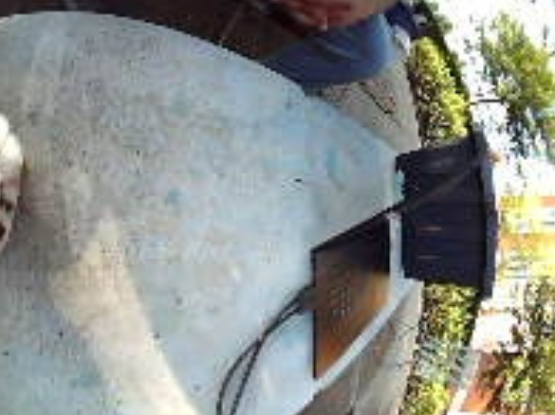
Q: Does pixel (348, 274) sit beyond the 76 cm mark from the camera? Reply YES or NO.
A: NO
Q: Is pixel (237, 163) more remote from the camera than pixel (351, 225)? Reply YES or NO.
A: NO
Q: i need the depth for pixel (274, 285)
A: It's 25.9 cm away.
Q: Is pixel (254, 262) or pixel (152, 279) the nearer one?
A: I'd say pixel (152, 279).
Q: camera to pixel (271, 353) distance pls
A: Somewhere near 25.3 cm.
